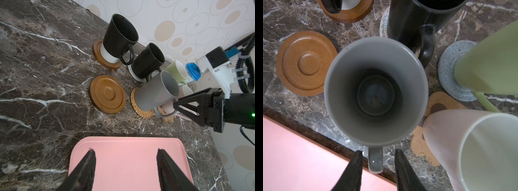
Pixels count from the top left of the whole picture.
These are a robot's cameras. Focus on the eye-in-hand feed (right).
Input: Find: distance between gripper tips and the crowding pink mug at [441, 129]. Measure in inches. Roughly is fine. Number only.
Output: 3
